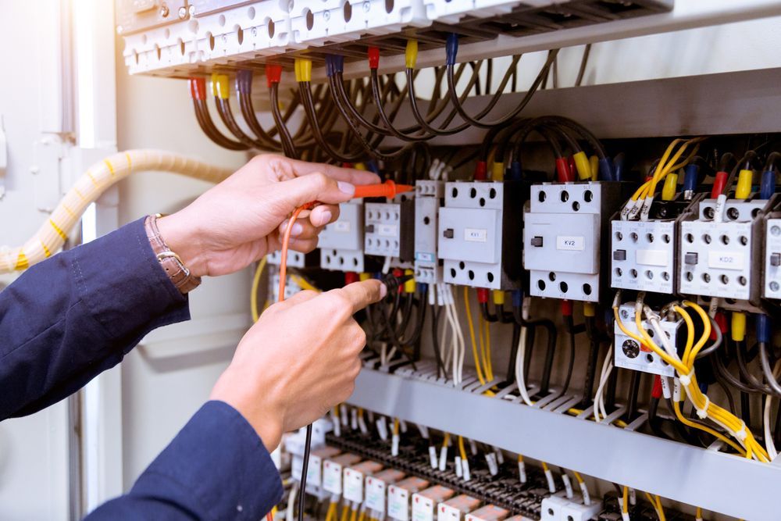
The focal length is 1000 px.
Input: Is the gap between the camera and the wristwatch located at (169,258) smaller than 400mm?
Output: No
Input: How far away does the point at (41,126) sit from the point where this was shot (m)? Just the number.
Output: 0.959
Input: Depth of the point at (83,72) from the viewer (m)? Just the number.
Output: 0.968
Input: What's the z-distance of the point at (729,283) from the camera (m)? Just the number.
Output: 0.697
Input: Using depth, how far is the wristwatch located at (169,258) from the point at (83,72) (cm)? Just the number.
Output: 26.5
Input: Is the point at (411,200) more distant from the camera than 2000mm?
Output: No
